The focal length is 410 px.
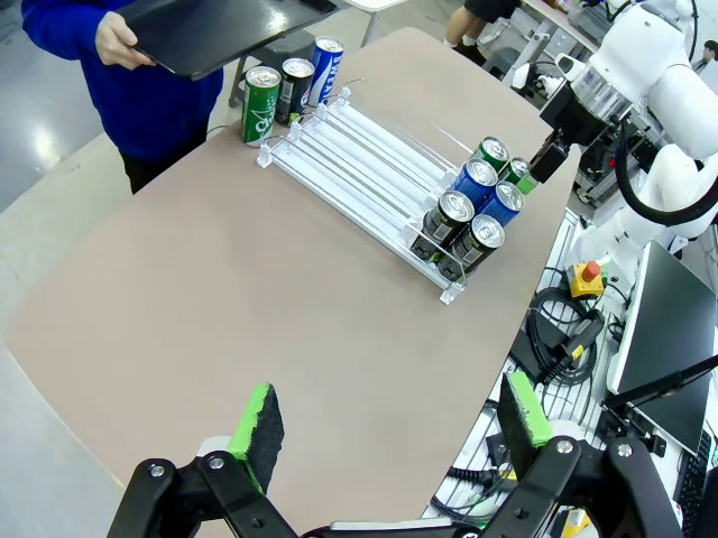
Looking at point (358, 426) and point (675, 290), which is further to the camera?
point (675, 290)

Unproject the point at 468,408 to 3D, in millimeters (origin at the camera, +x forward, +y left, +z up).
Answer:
(543, -156, -191)

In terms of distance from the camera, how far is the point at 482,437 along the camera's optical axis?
2.234 ft

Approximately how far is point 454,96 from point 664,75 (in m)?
0.556

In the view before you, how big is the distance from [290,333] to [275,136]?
13.51 inches

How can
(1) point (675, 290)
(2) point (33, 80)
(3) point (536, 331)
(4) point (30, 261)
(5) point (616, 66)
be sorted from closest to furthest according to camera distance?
(5) point (616, 66)
(3) point (536, 331)
(1) point (675, 290)
(4) point (30, 261)
(2) point (33, 80)

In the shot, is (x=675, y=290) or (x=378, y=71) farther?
(x=675, y=290)

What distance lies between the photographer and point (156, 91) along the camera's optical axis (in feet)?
2.124

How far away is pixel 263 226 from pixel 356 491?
38.2 centimetres

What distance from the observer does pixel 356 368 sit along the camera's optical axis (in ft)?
1.717

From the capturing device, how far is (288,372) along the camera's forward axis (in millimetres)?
496

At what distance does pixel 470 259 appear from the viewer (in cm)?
54.7

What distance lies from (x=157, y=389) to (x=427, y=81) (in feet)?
2.737

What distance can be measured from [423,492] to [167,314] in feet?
1.321

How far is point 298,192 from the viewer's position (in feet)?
2.028

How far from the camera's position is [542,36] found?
5.830ft

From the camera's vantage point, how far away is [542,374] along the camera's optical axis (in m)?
0.765

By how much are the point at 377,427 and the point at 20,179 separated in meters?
1.864

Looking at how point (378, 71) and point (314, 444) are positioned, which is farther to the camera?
point (378, 71)

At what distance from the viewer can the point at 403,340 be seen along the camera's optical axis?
22.10 inches

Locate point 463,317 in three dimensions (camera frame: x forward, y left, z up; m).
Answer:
(0.607, -0.162, -0.067)

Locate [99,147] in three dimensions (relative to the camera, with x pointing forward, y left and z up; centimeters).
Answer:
(153.2, 118.5, 58.0)

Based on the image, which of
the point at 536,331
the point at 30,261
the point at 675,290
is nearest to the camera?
the point at 536,331
